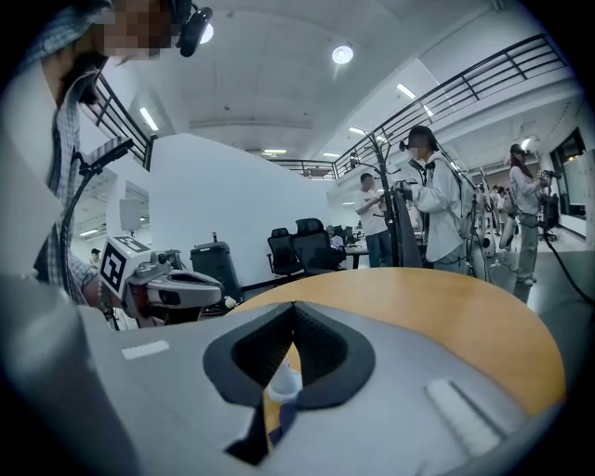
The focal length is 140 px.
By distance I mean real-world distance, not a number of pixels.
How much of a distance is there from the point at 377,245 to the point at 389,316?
1727 mm

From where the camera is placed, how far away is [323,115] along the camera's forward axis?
3.822 metres

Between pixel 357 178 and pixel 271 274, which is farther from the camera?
pixel 357 178

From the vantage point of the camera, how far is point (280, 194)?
8.985 ft

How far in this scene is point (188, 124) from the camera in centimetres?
309.9

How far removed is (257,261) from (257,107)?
4424 millimetres

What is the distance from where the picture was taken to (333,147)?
535.3cm

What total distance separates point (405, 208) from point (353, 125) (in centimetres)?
518.0

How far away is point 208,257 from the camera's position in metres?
1.623

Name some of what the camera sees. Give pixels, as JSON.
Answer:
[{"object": "cloth", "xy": [280, 421]}, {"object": "fan", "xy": [284, 384]}]

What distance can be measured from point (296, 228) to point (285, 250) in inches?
22.80

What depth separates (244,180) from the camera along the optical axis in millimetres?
2440

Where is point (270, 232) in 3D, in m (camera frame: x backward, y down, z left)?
(-2.593, -0.018, 0.528)

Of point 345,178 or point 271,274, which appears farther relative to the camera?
point 345,178

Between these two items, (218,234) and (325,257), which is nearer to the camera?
(325,257)

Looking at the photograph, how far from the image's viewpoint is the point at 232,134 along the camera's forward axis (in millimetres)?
4184

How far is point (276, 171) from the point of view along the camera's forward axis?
8.958 feet

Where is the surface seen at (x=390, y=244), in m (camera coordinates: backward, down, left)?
(-1.763, 0.157, -1.288)
